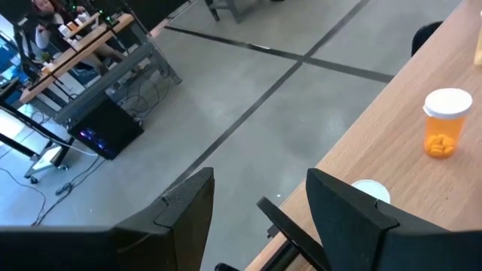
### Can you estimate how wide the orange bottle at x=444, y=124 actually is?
2.8 cm.

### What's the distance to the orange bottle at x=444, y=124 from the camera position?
18.2 cm.

